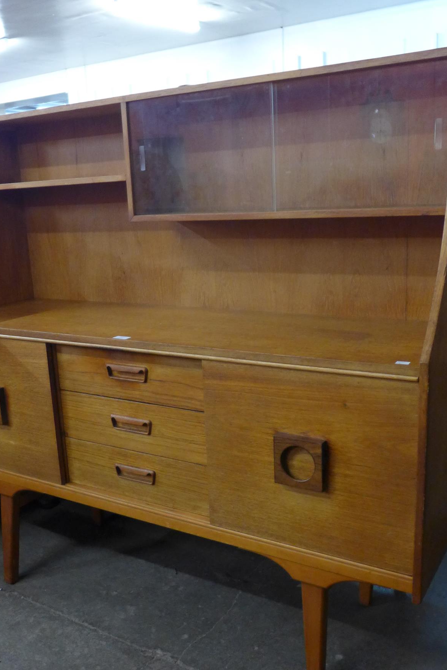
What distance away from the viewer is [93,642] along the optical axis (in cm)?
180

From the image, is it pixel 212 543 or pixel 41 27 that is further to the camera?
pixel 41 27

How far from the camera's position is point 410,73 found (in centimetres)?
167

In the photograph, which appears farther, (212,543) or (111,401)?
(212,543)

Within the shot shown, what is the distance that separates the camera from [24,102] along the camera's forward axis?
12291 millimetres

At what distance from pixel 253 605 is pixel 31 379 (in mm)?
911

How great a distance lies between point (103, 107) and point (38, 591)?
1479 millimetres

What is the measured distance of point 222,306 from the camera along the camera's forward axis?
2.13 meters

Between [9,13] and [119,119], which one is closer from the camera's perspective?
[119,119]

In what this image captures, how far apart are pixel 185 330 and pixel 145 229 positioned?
541 mm

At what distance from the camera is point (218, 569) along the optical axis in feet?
6.98

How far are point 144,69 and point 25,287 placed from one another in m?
8.57

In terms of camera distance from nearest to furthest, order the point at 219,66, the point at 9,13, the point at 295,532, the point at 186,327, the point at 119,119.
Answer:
the point at 295,532 → the point at 186,327 → the point at 119,119 → the point at 9,13 → the point at 219,66

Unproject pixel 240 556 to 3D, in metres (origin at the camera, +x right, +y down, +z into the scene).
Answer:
(0.06, 0.73, 2.21)

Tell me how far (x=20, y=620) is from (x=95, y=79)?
33.7 feet

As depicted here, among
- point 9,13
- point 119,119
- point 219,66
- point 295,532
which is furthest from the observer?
point 219,66

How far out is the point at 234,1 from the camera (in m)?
7.53

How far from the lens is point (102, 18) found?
26.2ft

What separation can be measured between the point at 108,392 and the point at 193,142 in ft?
2.62

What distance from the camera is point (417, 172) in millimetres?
1748

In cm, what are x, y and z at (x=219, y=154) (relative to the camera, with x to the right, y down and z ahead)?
(-1, -54, 204)

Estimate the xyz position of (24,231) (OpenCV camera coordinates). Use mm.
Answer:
(-733, -383, 2494)

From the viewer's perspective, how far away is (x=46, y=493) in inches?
85.7
